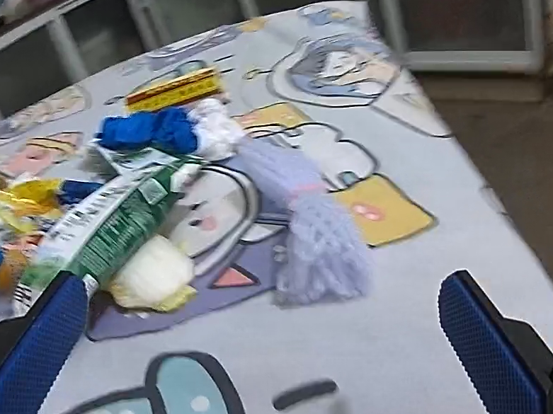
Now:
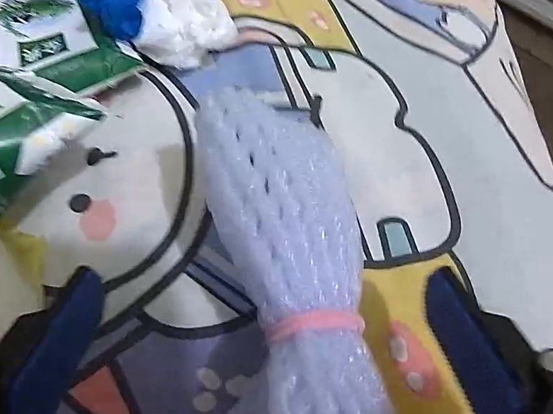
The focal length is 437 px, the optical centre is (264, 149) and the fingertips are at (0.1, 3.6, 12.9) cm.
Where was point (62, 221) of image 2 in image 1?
[189, 231]
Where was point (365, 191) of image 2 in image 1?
[328, 168]
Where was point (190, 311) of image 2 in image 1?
[262, 233]
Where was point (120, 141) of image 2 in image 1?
[205, 197]
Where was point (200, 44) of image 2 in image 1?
[230, 143]
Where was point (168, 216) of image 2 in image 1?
[241, 212]
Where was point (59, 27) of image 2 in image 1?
[150, 160]
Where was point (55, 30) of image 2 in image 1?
[148, 161]
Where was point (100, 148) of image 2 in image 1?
[196, 203]
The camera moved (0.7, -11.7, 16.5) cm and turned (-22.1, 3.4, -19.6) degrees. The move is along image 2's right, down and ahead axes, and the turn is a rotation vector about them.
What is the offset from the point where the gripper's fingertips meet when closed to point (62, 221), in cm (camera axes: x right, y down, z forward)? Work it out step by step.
Match in image 1: (189, 231)
Lens distortion: large, but it has little effect on this depth
With the camera's turn undone = (189, 231) rotated by (22.1, -3.4, 19.6) degrees = (166, 28)
Disparity in y = 28 - 221 = -193 px
Pixels from centre = 28 - 149 = -121 px
Depth = (focal length * move down - pixels from centre * move ahead) / disparity = (437 * (-11.7) - (-121) * 16.5) / (-193) = (-5112.9 - (-1996.5)) / (-193) = -3116.4 / (-193) = 16.1 cm
Right of the camera: about -8.1 cm
Down from the camera: about 2.9 cm
From the fingertips = (right, down, depth) - fingertips = (-8.1, 2.9, 16.1) - (0.1, 3.6, 12.9) = (-8.2, -0.7, 3.2) cm
If I closed now, would that point be between the fingertips? no
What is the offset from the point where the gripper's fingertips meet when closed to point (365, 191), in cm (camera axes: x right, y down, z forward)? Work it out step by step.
Match in image 1: (328, 168)
Lens distortion: small
With the camera's turn undone = (328, 168) rotated by (22.1, -3.4, 19.6) degrees = (324, 15)
Disparity in y = 15 - 191 = -176 px
Pixels from centre = 15 - 149 = -134 px
Depth = (focal length * move down - pixels from centre * move ahead) / disparity = (437 * (-11.7) - (-134) * 16.5) / (-176) = (-5112.9 - (-2211)) / (-176) = -2901.9 / (-176) = 16.5 cm
Right of the camera = (x - centre x) * depth / focal length = (365 - 264) * 16.5 / 437 = 3.8 cm
Down from the camera = (y - centre y) * depth / focal length = (191 - 149) * 16.5 / 437 = 1.6 cm
From the fingertips = (right, down, depth) - fingertips = (3.8, 1.6, 16.5) - (0.1, 3.6, 12.9) = (3.7, -2.0, 3.6) cm
If I closed now, would that point be between the fingertips? no
